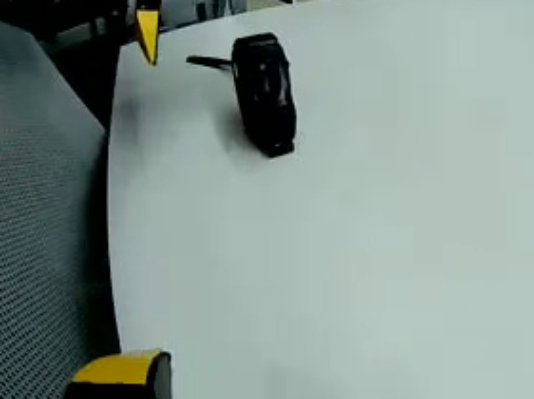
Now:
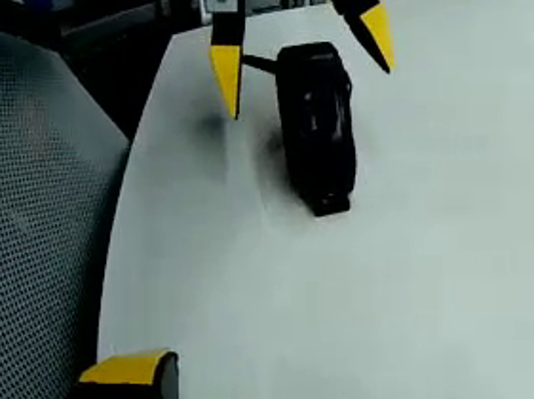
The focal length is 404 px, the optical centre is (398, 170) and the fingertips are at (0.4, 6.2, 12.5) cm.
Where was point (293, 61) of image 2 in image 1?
[244, 47]
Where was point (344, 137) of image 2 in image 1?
[287, 104]
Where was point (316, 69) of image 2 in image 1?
[263, 51]
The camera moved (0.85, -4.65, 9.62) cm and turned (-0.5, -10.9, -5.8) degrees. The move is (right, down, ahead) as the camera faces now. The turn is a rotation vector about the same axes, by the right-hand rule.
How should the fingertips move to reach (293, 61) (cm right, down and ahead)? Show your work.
In image 1: (244, 47)
Lens distortion: too large to triangulate
Depth ≈ 24.4 cm
Right of the camera ≈ -6.7 cm
Down from the camera ≈ -6.9 cm
From the fingertips = (right, down, depth) - fingertips = (-6.7, -6.9, 24.4) - (0.4, 6.2, 12.5) = (-7.1, -13.1, 11.9) cm
Between the fingers? no
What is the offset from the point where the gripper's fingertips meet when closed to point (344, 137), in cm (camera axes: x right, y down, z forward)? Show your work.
In image 1: (287, 104)
Lens distortion: too large to triangulate
Depth ≈ 25.0 cm
Right of the camera = (x - centre x) × depth / focal length = (344 - 398) × 25.0 / 404 = -3.3 cm
Down from the camera = (y - centre y) × depth / focal length = (137 - 170) × 25.0 / 404 = -2.0 cm
From the fingertips = (right, down, depth) - fingertips = (-3.3, -2.0, 25.0) - (0.4, 6.2, 12.5) = (-3.7, -8.2, 12.5) cm
Between the fingers? no
